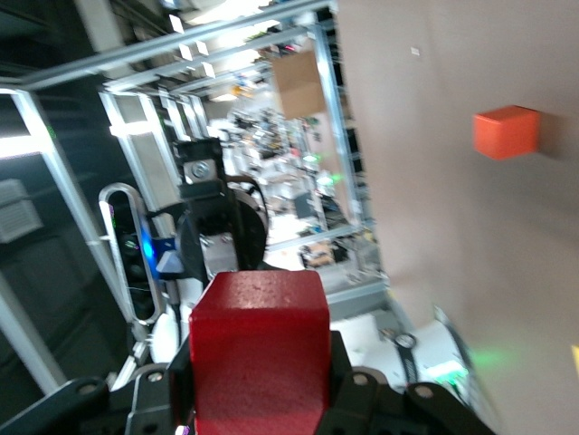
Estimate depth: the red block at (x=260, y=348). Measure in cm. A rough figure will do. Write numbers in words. twelve centimetres
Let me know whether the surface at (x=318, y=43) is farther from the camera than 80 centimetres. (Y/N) Y
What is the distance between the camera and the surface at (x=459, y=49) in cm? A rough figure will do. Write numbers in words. fifty-three centimetres
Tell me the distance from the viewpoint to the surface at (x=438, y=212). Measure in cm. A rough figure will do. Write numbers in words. seventy-eight centimetres
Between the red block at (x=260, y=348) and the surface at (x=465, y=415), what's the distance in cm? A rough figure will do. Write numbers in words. six centimetres
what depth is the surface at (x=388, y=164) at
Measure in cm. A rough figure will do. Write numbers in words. one hundred seven centimetres
